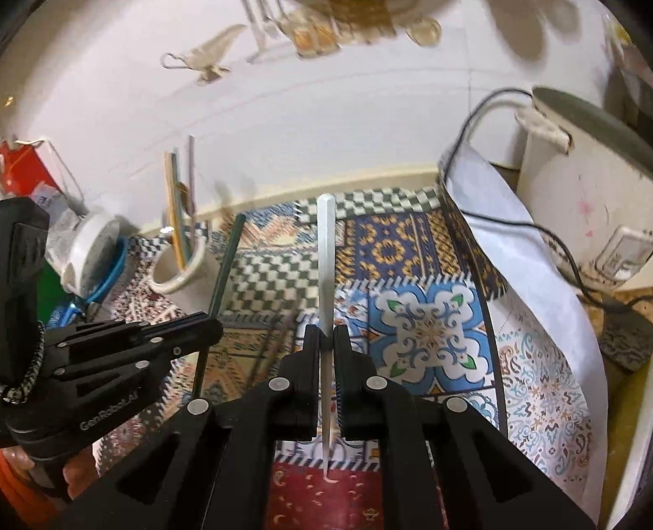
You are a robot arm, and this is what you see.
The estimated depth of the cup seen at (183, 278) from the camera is 253 millimetres.
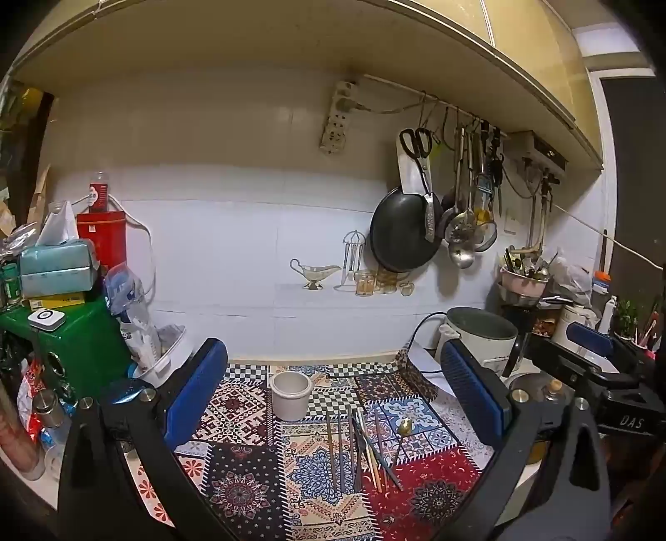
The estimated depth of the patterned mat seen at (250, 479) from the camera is 320 millimetres.
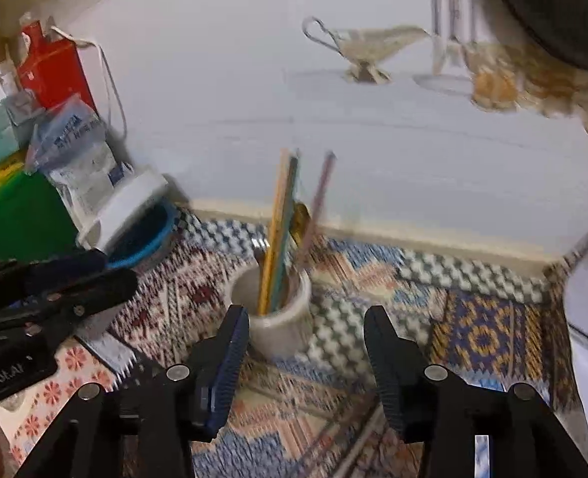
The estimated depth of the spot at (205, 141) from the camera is 441 millimetres.
